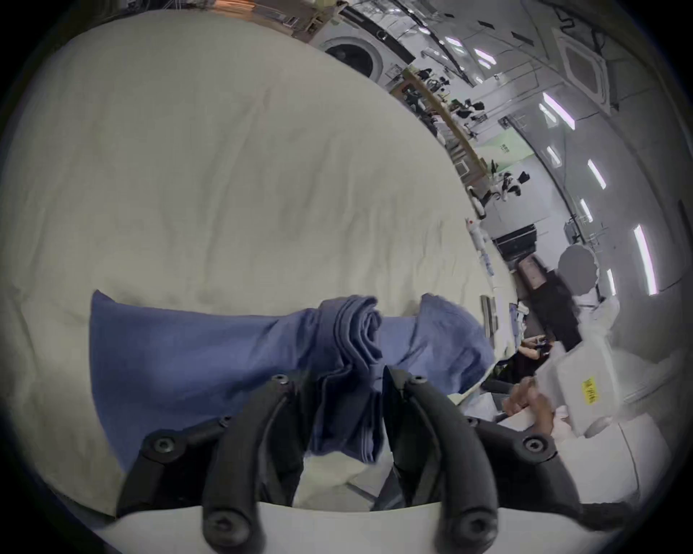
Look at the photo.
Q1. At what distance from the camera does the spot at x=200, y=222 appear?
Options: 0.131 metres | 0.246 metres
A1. 0.131 metres

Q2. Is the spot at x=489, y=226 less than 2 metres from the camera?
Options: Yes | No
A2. No

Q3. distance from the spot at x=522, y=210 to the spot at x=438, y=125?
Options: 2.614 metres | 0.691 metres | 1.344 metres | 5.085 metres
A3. 2.614 metres

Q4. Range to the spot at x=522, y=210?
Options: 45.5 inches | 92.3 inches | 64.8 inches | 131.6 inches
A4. 131.6 inches

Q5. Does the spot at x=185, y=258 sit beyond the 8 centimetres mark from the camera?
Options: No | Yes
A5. Yes

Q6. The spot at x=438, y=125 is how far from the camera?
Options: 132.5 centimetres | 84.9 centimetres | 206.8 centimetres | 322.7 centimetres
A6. 322.7 centimetres

